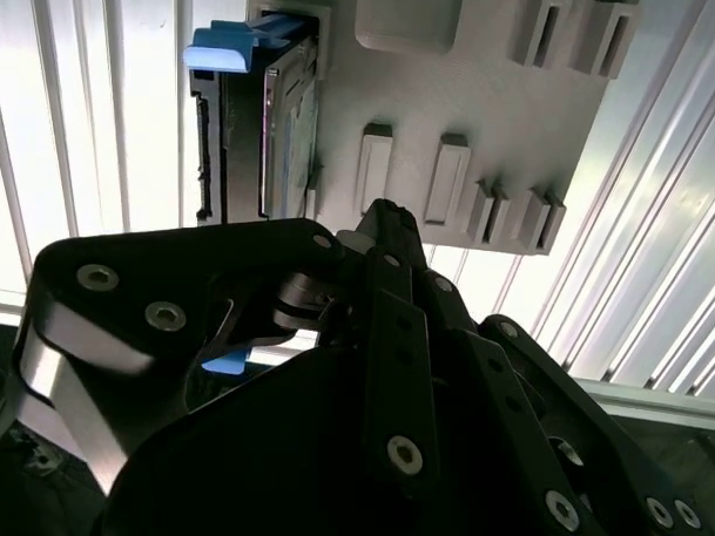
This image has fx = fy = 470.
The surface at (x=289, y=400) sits 0.076 metres from the camera.
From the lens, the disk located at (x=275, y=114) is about 0.142 metres away.
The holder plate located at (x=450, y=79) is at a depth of 0.265 metres.
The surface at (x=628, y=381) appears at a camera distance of 0.397 metres.
